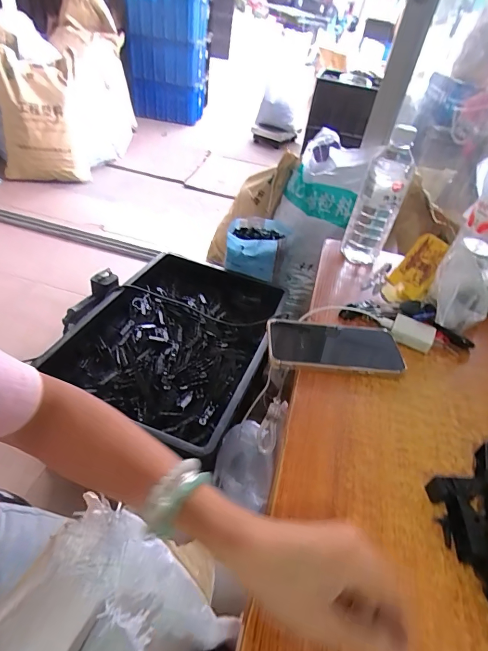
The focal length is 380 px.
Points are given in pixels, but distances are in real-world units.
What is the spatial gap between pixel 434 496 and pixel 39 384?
0.355m

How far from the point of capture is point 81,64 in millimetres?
2338

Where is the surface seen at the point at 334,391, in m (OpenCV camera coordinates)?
(0.103, 0.075, 0.427)

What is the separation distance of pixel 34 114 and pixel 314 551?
7.558 feet

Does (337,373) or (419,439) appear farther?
(337,373)

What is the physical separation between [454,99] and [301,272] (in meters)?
1.836

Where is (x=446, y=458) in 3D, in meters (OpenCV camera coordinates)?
(0.207, 0.136, 0.385)

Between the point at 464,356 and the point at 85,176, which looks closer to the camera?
the point at 464,356

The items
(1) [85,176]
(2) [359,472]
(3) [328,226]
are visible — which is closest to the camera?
(2) [359,472]

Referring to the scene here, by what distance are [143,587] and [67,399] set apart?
0.172m

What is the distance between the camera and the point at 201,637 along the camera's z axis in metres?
0.340

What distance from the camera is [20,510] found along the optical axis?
0.408m

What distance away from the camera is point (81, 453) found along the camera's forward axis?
29.3cm

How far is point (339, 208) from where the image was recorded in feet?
3.934

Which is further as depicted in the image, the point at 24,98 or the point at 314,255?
the point at 24,98

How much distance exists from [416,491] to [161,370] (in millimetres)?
619

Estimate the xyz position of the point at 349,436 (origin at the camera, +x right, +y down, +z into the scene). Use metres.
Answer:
(0.107, 0.113, 0.382)

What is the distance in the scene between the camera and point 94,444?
0.289m

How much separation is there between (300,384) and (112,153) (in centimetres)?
262.2

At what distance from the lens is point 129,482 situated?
27.4 centimetres

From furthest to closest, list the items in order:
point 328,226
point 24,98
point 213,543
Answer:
1. point 24,98
2. point 328,226
3. point 213,543

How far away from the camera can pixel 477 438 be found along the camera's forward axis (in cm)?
40.7

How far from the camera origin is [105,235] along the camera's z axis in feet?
5.933
